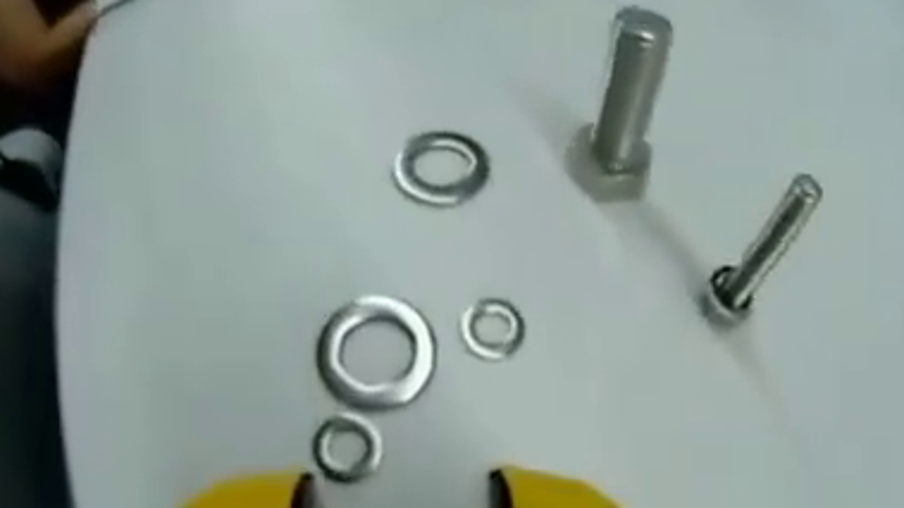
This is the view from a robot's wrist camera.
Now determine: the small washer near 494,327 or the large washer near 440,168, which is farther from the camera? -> large washer
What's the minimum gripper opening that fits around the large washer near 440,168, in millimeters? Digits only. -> 36
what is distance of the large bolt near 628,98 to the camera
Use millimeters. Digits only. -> 141
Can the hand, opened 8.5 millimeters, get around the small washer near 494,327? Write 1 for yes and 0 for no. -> 0
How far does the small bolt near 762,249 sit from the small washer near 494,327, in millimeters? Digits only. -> 84
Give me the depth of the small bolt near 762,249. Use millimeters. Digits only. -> 113
